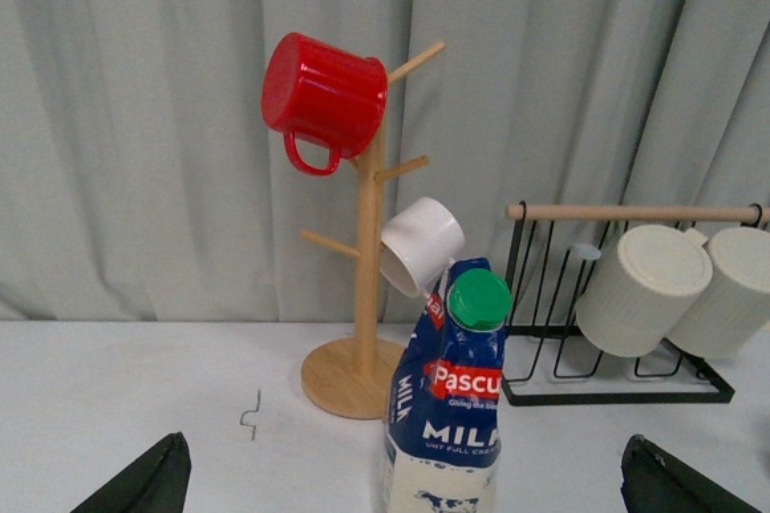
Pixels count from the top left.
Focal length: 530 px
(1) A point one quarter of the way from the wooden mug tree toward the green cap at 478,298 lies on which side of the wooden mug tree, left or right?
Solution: right
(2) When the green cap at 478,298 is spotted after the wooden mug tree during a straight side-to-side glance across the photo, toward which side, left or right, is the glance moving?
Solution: right
